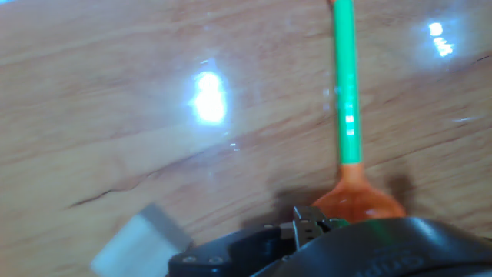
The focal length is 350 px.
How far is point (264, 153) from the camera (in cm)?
37.6
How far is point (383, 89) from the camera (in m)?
0.380
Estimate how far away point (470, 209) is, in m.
0.382
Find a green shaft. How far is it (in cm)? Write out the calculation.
Pixel: (346, 43)
Opposite edges: (336, 82), (357, 81)
Span in pixels = √((357 − 336)² + (82 − 81)²) = 21 px
Real span ≈ 2.0 cm
Depth = focal length × real span ÷ span in pixels = 350 × 2.0 ÷ 21 = 33.3 cm
